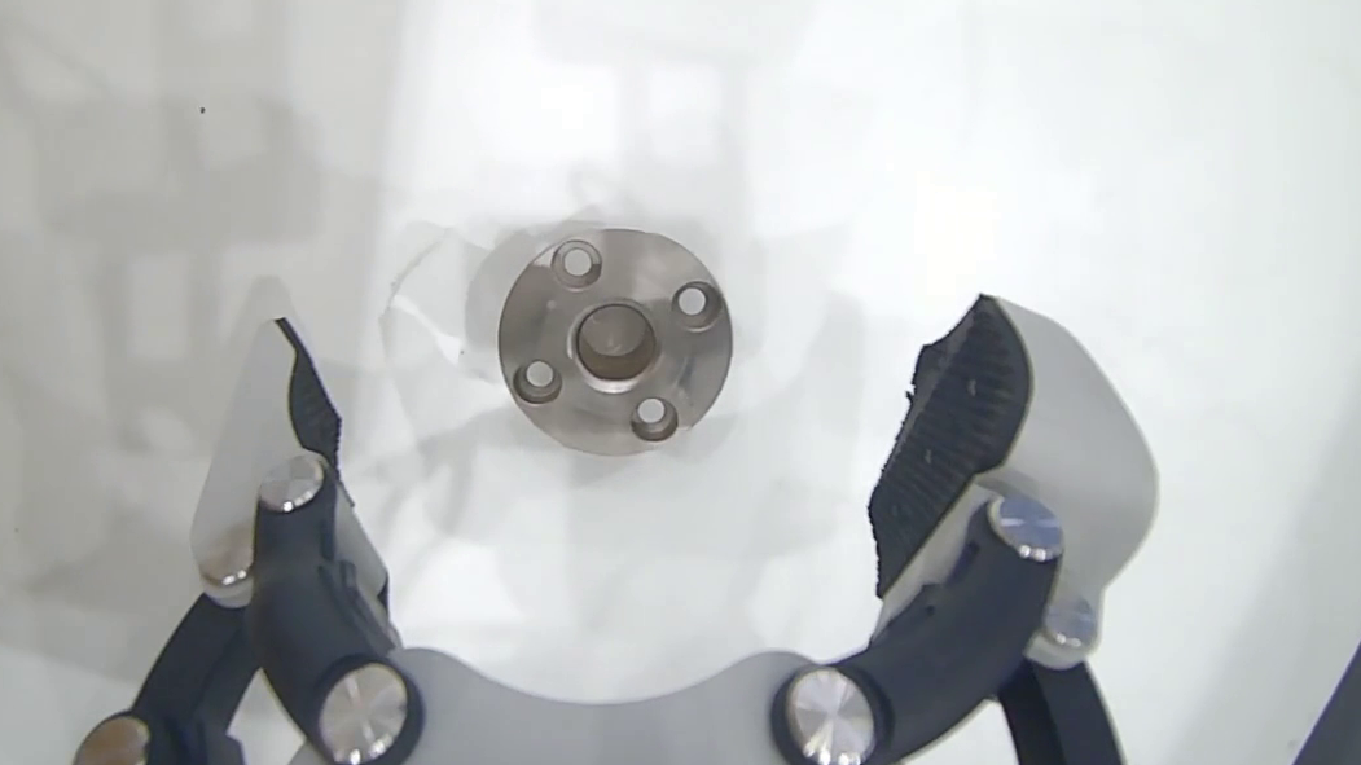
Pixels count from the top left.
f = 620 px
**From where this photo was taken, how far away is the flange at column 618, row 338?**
0.150 m.

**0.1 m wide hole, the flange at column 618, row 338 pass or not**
yes

